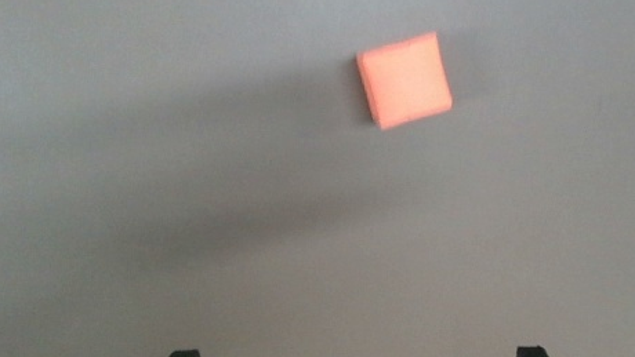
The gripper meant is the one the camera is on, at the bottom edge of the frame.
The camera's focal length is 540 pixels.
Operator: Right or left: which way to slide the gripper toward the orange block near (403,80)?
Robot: Right, I think.
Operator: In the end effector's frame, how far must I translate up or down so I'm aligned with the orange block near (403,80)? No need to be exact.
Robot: It's 9 centimetres up in the gripper's frame.
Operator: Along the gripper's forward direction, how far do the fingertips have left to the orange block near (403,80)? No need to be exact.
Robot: Looks like 28 centimetres.
